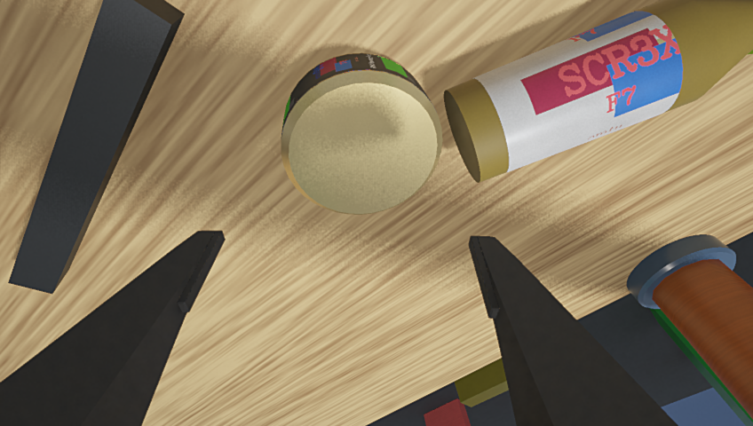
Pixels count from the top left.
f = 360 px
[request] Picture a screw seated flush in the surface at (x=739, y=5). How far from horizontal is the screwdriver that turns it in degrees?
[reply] 21 degrees
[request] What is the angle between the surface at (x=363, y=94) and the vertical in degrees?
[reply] 90 degrees
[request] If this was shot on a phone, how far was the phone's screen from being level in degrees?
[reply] 41 degrees
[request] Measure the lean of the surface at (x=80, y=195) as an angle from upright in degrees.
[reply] 90 degrees
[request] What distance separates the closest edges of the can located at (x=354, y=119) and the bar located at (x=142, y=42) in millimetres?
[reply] 57 millimetres
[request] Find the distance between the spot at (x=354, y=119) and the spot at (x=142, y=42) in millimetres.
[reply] 94 millimetres
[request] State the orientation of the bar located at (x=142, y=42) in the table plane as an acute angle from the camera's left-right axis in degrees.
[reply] 50 degrees
